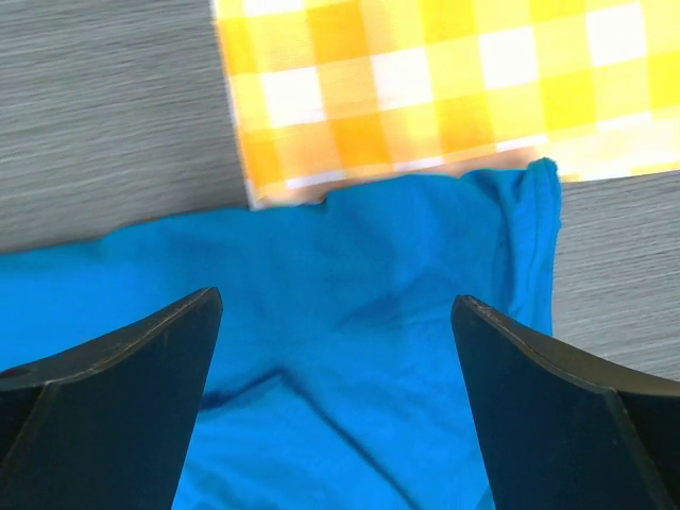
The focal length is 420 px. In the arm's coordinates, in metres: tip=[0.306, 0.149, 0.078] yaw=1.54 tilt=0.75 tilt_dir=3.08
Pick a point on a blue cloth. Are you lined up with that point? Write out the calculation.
Blue cloth: at (336, 408)
Spot straight below the gripper: (332, 277)
Gap right in the image ≈ 0.002 m
Gap up in the image ≈ -0.070 m
Image right, in the arm's axes = (cos(yaw), sin(yaw)) = (cos(1.54), sin(1.54)) = (0.031, 1.000)
Image up, in the arm's axes = (-sin(yaw), cos(yaw)) = (-1.000, 0.031)
Move = gap right × image right + gap up × image up = 0.002 × (0.031, 1.000) + (-0.070) × (-1.000, 0.031) = (0.070, 0.000) m
Goal = tip + move = (0.306, 0.149) + (0.070, 0.000) = (0.376, 0.149) m
Distance to move = √(0.070² + 0.000²) = 0.070 m
Lined up (within 0.02 m)? 0.070 ≥ 0.02, so no
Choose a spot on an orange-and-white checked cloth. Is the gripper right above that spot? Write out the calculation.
Orange-and-white checked cloth: at (351, 89)
Spot straight below the gripper: (332, 277)
Gap right in the image ≈ 0.008 m
Gap up in the image ≈ 0.089 m
Image right, in the arm's axes = (cos(yaw), sin(yaw)) = (cos(1.54), sin(1.54)) = (0.031, 1.000)
Image up, in the arm's axes = (-sin(yaw), cos(yaw)) = (-1.000, 0.031)
Move = gap right × image right + gap up × image up = 0.008 × (0.031, 1.000) + 0.089 × (-1.000, 0.031) = (-0.089, 0.011) m
Goal = tip + move = (0.306, 0.149) + (-0.089, 0.011) = (0.217, 0.160) m
Distance to move = √((-0.089)² + 0.011²) = 0.090 m
Lined up (within 0.02 m)? 0.090 ≥ 0.02, so no
